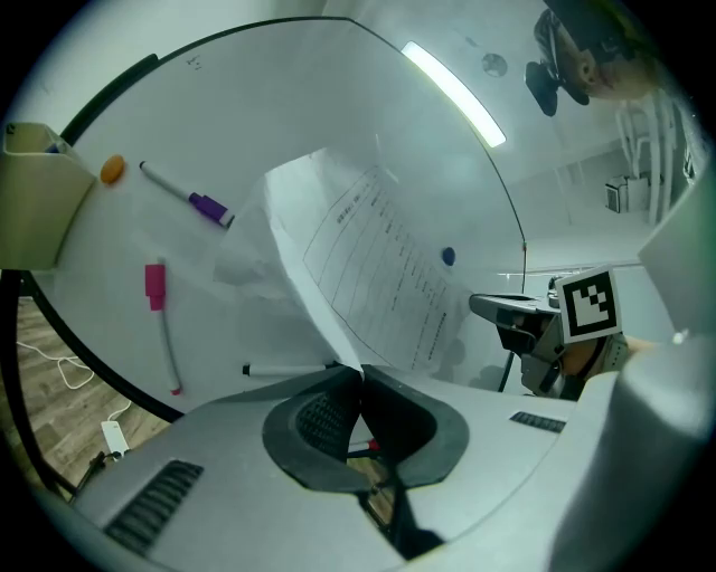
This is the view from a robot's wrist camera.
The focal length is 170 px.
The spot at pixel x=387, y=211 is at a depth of 20.3 cm.
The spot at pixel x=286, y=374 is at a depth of 15.0 cm.
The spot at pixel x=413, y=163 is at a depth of 23.1 cm.
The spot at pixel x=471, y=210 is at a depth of 32.5 cm.
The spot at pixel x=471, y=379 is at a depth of 34.8 cm.
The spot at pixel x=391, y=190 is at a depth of 20.6 cm.
